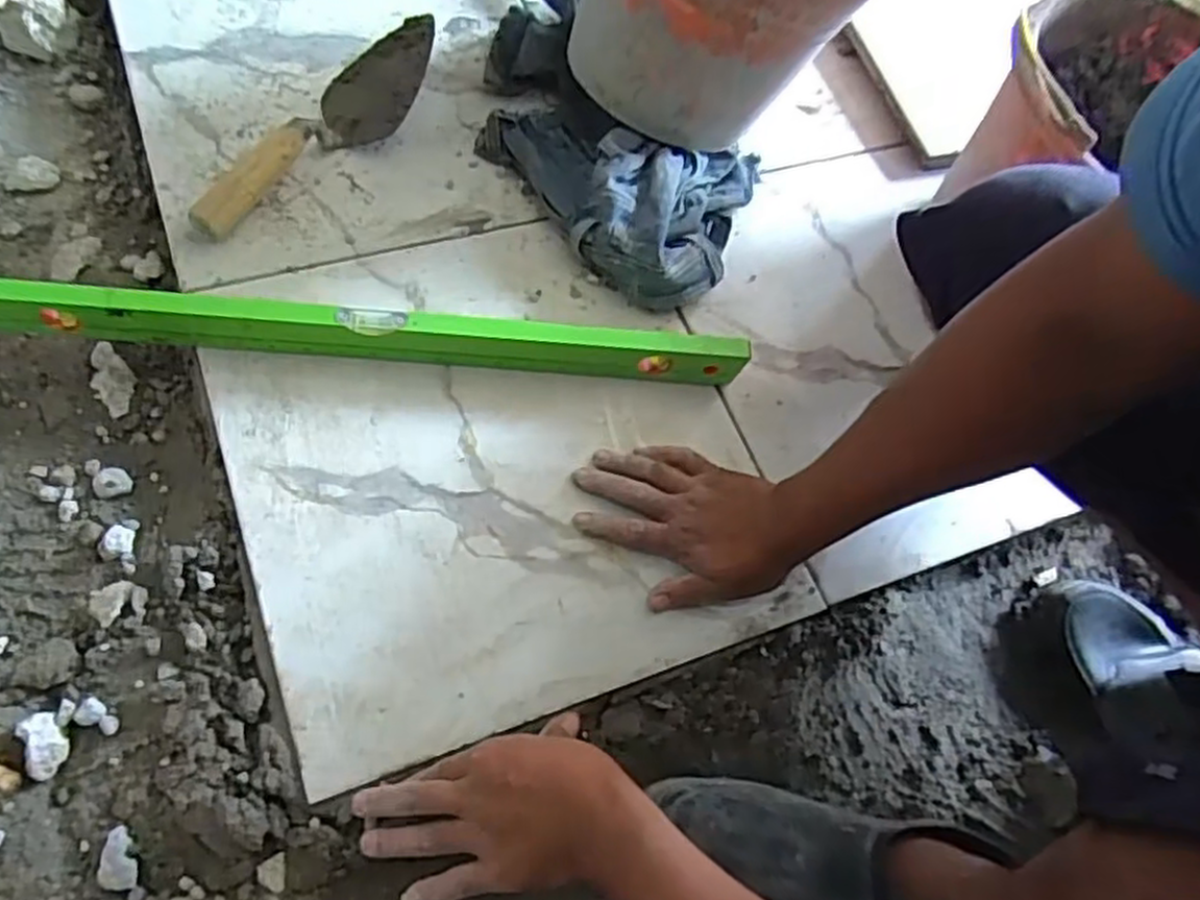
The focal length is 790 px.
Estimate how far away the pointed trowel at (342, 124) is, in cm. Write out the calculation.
Endpoints: (194, 228), (434, 24)
Physical span ≈ 27.4 cm
Span in the image = √((434 - 194)² + (228 - 24)²) = 315 px
Distance = focal length × physical span / span in the image = 790 × 27.4 / 315 = 68.7 cm
